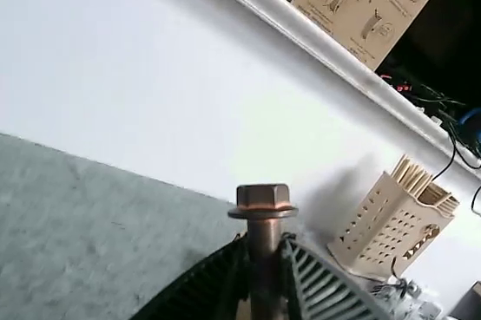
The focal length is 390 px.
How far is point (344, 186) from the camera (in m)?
0.69
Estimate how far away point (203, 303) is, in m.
0.10
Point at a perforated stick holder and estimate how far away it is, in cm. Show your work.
Position in the image: (392, 225)
Endpoints: (357, 274), (416, 198)
Size in pixels = √((416 − 357)² + (274 − 198)²) = 96 px
Real size ≈ 15.6 cm
Distance = focal length × real size ÷ size in pixels = 390 × 15.6 ÷ 96 = 63.4 cm
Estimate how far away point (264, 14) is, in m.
0.44
